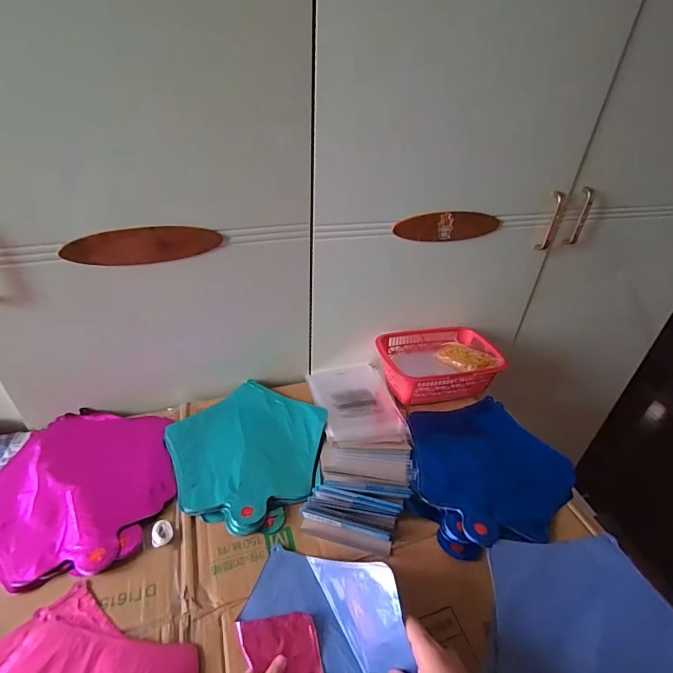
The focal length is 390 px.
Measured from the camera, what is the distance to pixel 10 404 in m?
0.59

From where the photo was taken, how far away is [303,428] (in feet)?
2.06

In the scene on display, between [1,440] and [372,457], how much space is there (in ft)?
1.86

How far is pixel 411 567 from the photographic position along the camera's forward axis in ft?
1.53

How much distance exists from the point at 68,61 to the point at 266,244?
14.73 inches

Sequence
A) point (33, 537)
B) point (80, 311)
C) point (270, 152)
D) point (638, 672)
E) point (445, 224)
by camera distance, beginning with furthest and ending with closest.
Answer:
point (270, 152) > point (445, 224) > point (80, 311) > point (33, 537) > point (638, 672)

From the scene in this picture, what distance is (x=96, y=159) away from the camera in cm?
60.6

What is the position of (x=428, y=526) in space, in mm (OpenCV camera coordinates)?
(118, 245, 509)

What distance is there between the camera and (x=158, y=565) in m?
0.46

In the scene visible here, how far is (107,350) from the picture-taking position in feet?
1.98

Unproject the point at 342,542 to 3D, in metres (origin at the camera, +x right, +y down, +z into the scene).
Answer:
(0.008, 0.254, 0.485)

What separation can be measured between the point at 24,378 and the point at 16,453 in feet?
0.36

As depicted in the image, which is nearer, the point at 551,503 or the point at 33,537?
the point at 33,537

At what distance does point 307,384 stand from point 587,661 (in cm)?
52.0

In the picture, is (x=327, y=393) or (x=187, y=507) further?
(x=327, y=393)

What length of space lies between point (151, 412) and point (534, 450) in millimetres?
629

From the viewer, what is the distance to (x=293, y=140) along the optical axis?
0.72 metres

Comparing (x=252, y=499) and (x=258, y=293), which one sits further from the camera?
(x=258, y=293)

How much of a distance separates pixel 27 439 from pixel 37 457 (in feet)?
0.21

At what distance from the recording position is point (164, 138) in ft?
2.18

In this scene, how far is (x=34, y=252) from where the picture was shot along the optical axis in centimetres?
51.2

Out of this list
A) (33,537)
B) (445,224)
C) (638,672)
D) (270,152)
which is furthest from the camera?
(270,152)

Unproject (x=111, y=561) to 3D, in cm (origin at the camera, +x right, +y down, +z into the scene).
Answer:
(-25.8, 25.7, 45.0)
